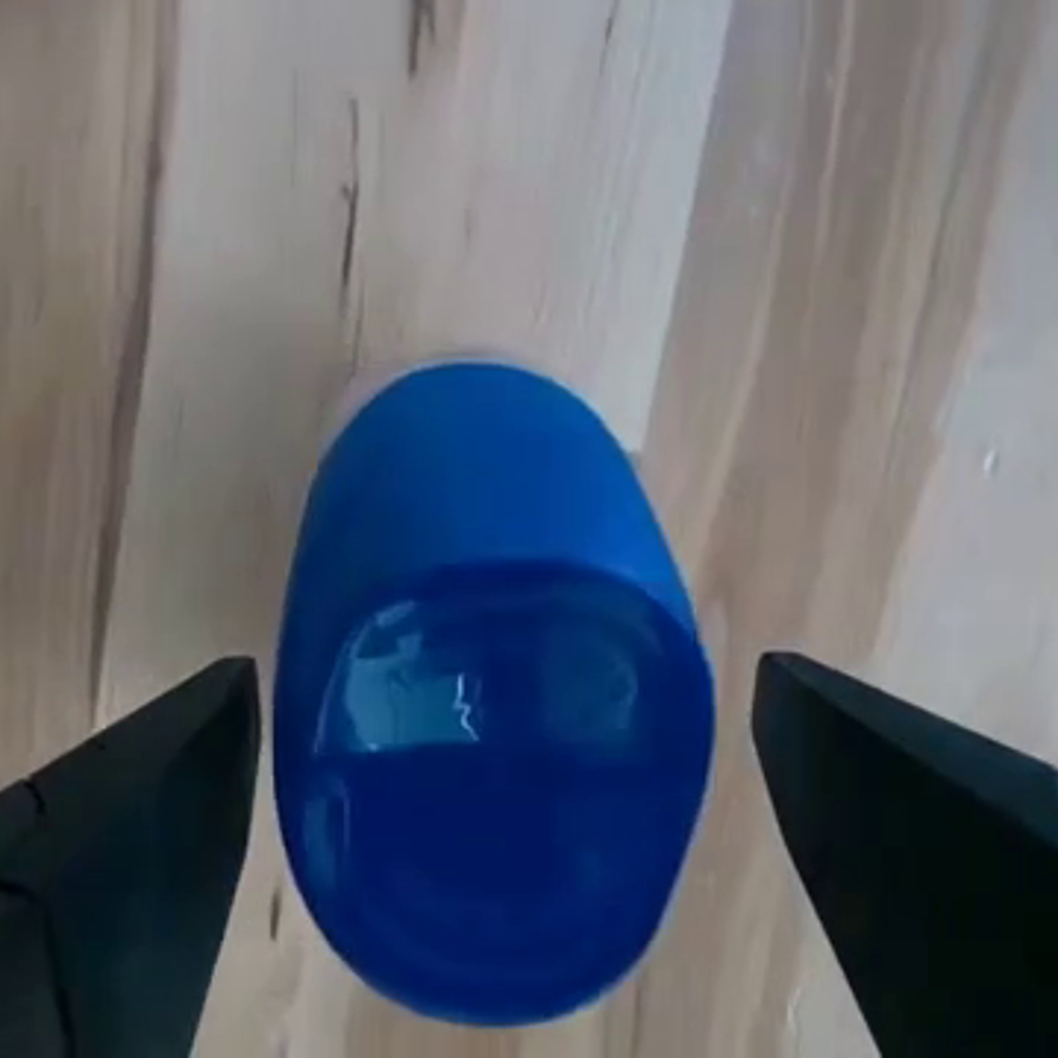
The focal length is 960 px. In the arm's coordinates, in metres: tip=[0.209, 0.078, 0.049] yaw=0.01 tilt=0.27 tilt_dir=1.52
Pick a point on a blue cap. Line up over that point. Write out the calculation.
Blue cap: pixel (495, 721)
Going straight down, the gripper lands at: (524, 694)
Gap right in the picture ≈ -0.005 m
Gap up in the picture ≈ 0.003 m
Picture right, in the arm's axes = (cos(yaw), sin(yaw)) = (cos(0.01), sin(0.01)) = (1.000, 0.010)
Picture up, in the arm's axes = (-sin(yaw), cos(yaw)) = (-0.010, 1.000)
Move = gap right × picture right + gap up × picture up = -0.005 × (1.000, 0.010) + 0.003 × (-0.010, 1.000) = (-0.005, 0.003) m
Goal = tip + move = (0.209, 0.078) + (-0.005, 0.003) = (0.204, 0.081) m
Distance to move = √((-0.005)² + 0.003²) = 0.006 m
Already lined up (within 0.02 m)? 0.006 < 0.02, so yes
